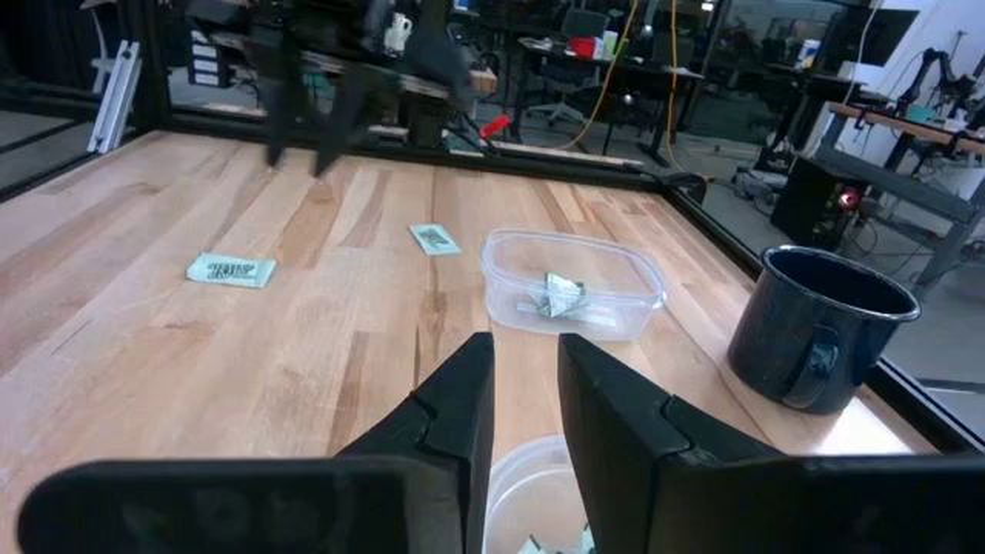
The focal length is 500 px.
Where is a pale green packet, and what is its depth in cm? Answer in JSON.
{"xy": [220, 270], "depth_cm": 39.6}
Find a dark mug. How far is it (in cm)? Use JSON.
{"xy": [825, 313], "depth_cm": 31.6}
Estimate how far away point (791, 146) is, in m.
3.618
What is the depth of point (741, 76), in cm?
402.9
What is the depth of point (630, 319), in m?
0.388
